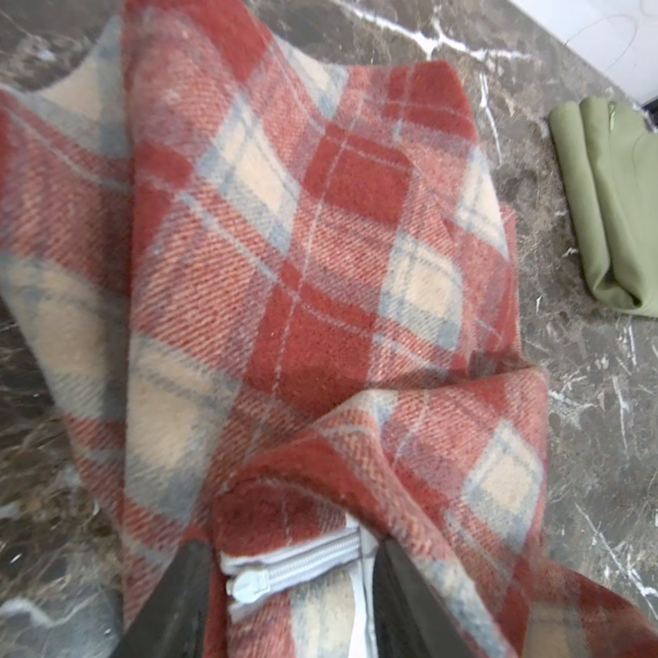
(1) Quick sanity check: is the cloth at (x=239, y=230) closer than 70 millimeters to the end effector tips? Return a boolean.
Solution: false
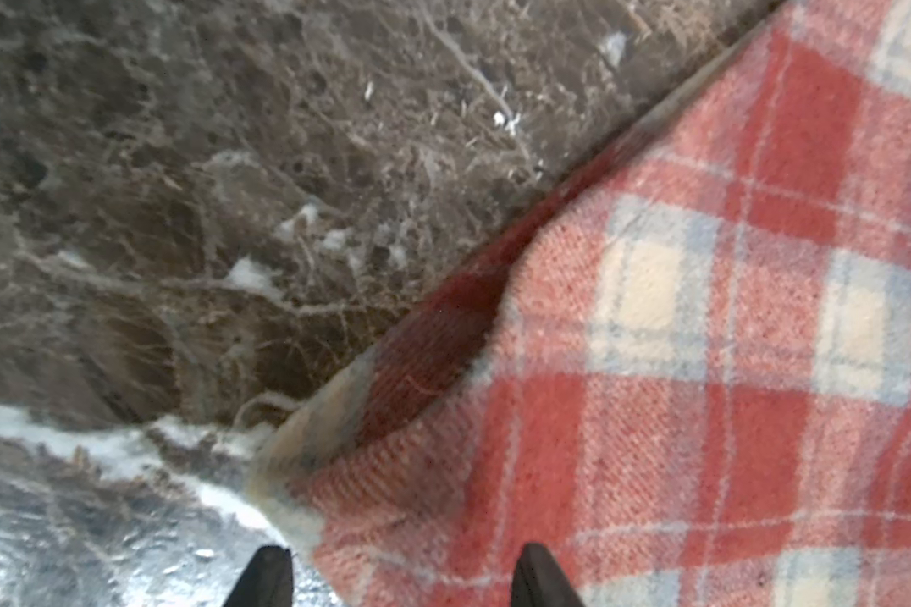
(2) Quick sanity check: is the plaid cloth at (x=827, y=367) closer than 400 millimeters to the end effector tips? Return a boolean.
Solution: true
